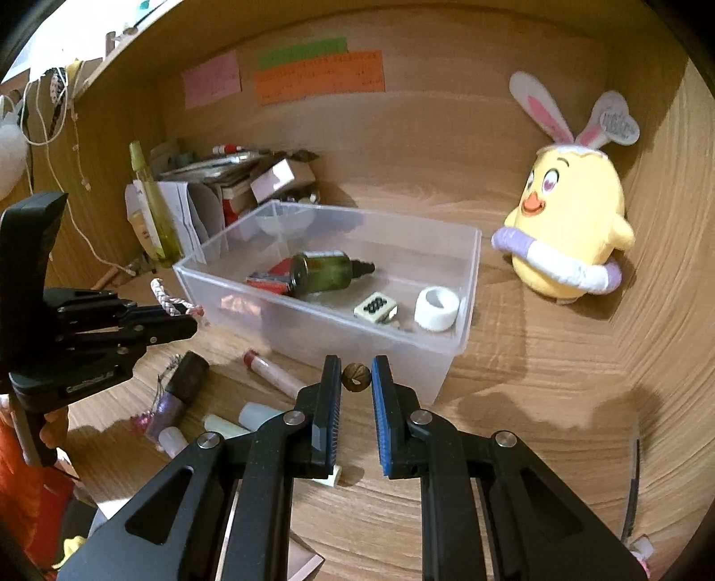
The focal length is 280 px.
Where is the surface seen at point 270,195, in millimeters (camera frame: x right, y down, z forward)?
(-118, -145, 366)

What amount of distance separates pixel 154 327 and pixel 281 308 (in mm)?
92

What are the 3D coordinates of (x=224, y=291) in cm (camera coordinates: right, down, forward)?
(-10.4, -0.4, 20.7)

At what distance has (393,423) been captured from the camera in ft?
0.235

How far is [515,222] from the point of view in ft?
0.880

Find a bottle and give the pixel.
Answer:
(321,271)

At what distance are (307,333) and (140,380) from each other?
198mm

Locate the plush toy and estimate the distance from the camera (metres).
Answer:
(567, 233), 0.194 metres

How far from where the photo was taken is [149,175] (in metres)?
0.300

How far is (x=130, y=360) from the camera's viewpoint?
0.119 m

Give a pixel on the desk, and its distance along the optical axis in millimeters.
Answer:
(558, 380), 185 millimeters

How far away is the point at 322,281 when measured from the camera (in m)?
0.263

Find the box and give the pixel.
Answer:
(464, 286)

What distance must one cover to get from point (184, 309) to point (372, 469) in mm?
181

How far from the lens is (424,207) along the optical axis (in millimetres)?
385

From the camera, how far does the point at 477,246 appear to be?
0.223m

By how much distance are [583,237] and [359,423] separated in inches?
10.02

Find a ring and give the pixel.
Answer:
(436,309)

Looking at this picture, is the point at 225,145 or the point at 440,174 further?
the point at 225,145

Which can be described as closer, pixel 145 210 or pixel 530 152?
pixel 530 152

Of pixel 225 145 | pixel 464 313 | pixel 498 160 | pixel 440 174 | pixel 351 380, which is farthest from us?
pixel 225 145

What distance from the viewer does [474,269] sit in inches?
7.66

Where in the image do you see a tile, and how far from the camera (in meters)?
(375, 307), 0.247 meters
